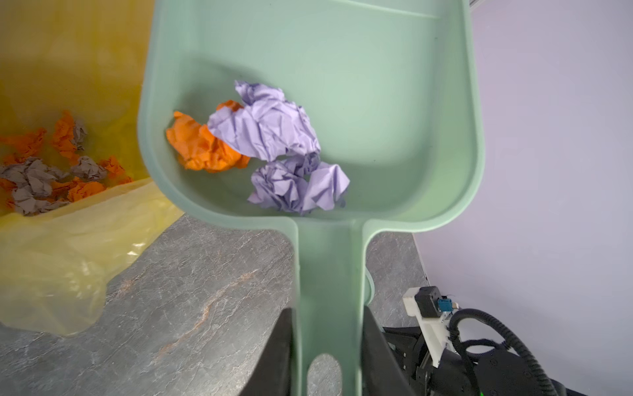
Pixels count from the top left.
Judging by eye, the spot at pixel (99,151) is 13 inches from the camera.
The spot at pixel (189,363) is at a depth of 13 inches.
The z-distance from the camera to the spot at pixel (353,28) is 5 inches.
The z-distance from the camera to the spot at pixel (234,247) is 16 inches.
